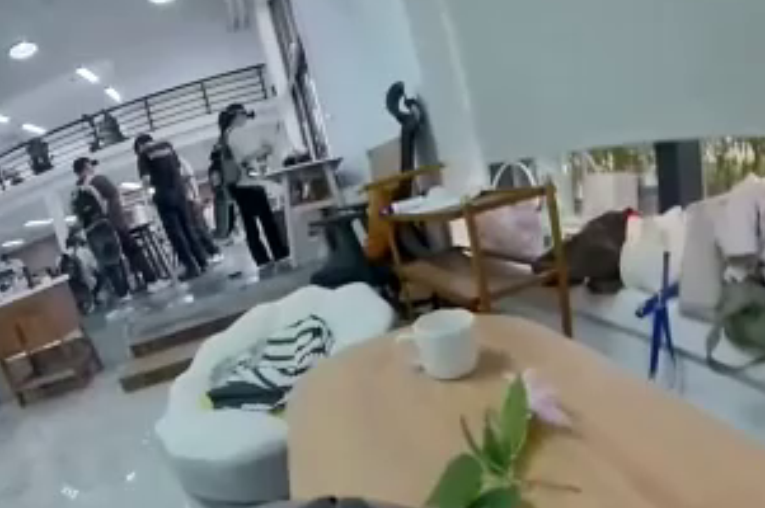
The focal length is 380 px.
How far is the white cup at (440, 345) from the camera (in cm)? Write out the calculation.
Actual size ≈ 10.0 cm
Edges: (414, 350), (477, 338)
Apparent size = √((477 − 414)² + (350 − 338)²) = 64 px
Distance = focal length × actual size / apparent size = 380 × 10.0 / 64 = 59.4 cm
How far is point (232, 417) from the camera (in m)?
1.053
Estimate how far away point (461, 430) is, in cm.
46.9
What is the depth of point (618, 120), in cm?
89.5
